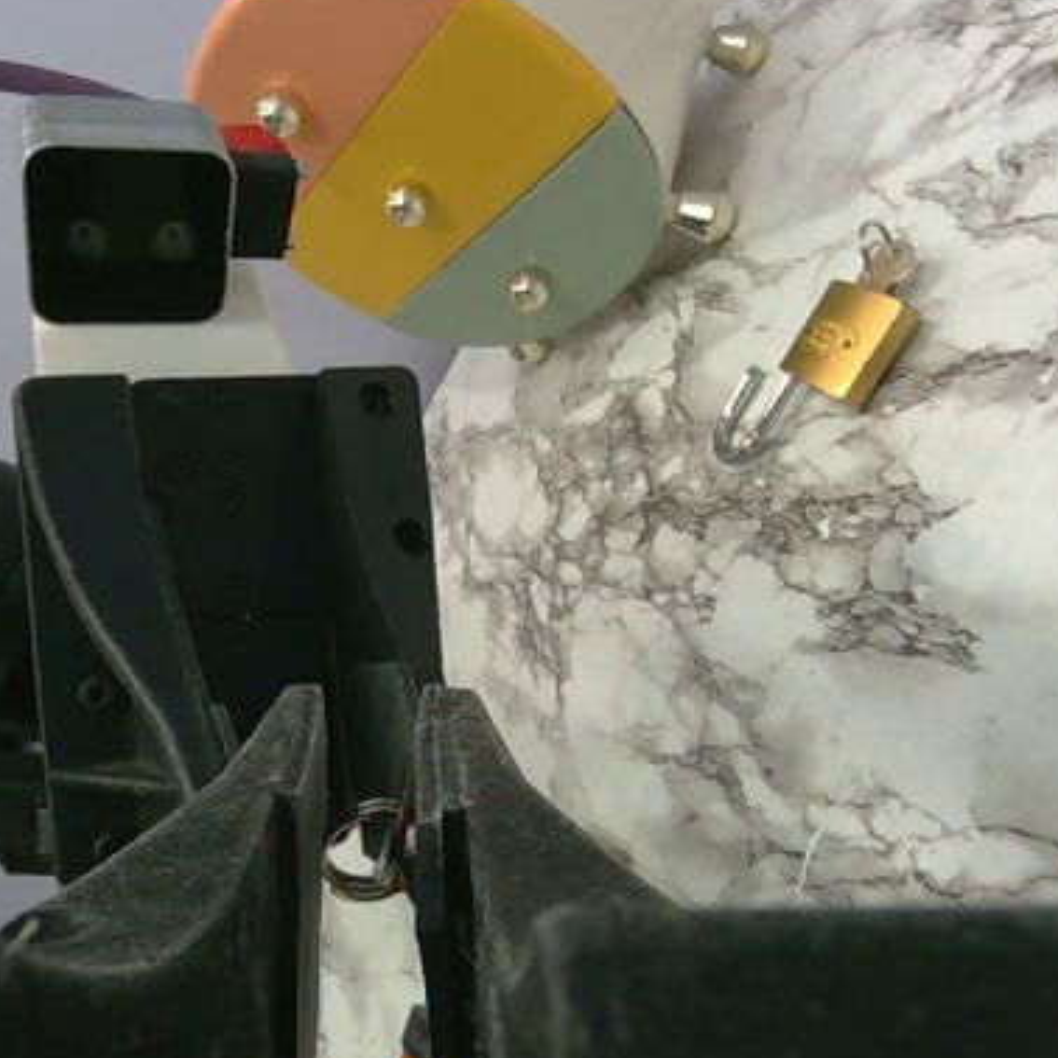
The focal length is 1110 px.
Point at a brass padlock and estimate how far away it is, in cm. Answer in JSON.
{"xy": [857, 331], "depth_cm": 39.4}
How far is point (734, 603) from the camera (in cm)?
41.5
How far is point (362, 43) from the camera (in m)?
0.48
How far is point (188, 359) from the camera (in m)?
0.24
